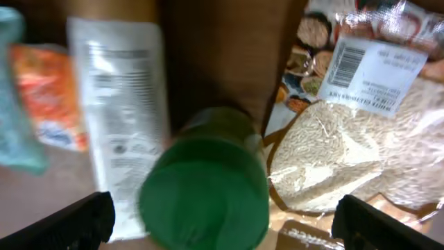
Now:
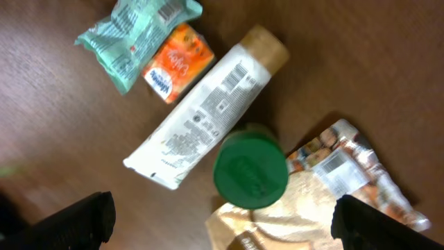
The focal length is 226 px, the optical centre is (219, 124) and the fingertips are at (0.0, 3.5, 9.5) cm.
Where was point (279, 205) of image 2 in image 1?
[307, 168]
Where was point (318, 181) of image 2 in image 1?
[340, 107]
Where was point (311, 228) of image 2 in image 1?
[372, 174]
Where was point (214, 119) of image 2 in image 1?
[136, 136]
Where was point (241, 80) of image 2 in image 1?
[113, 65]
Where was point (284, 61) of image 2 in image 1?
out of view
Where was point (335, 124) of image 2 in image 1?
[310, 5]
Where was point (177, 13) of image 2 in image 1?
out of view
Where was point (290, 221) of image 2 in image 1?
[334, 182]
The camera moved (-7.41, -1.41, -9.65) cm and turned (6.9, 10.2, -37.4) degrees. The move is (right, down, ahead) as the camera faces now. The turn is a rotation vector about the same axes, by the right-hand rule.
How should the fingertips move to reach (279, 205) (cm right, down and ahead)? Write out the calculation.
Same point in image 1: (307, 168)
Lens distortion: small
With the camera's turn undone = (307, 168) rotated by (-6.9, -10.2, 37.4) degrees = (216, 226)
Shift in x = 216 - 279 = -63 px
Pixels from centre = 216 - 219 = -3 px
Depth = (focal length × move right - pixels from centre × move ahead) / shift = (226 × (-7.41) - (-3) × (-9.65)) / (-63) = (-1674.66 - 28.95) / (-63) = -1703.61 / (-63) = 27.0 cm
Right of the camera = (x - centre x) × depth / focal length = (279 - 219) × 27.0 / 226 = 7.2 cm
Down from the camera = (y - centre y) × depth / focal length = (205 - 124) × 27.0 / 226 = 9.7 cm
From the fingertips = (right, down, depth) - fingertips = (7.2, 9.7, 27.0) - (0.0, 3.5, 9.5) = (7.2, 6.2, 17.5) cm
Would the fingertips close on that exact spot? no
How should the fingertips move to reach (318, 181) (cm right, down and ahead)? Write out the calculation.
Same point in image 1: (340, 107)
Lens distortion: small
With the camera's turn undone = (340, 107) rotated by (-6.9, -10.2, 37.4) degrees = (275, 193)
Shift in x = 275 - 318 = -43 px
Pixels from centre = 275 - 219 = 56 px
Depth = (focal length × move right - pixels from centre × move ahead) / shift = (226 × (-7.41) - 56 × (-9.65)) / (-43) = (-1674.66 - (-540.4)) / (-43) = -1134.26 / (-43) = 26.4 cm
Right of the camera = (x - centre x) × depth / focal length = (318 - 219) × 26.4 / 226 = 11.6 cm
Down from the camera = (y - centre y) × depth / focal length = (181 - 124) × 26.4 / 226 = 6.7 cm
From the fingertips = (right, down, depth) - fingertips = (11.6, 6.7, 26.4) - (0.0, 3.5, 9.5) = (11.6, 3.2, 16.9) cm
Would the fingertips close on that exact spot? no
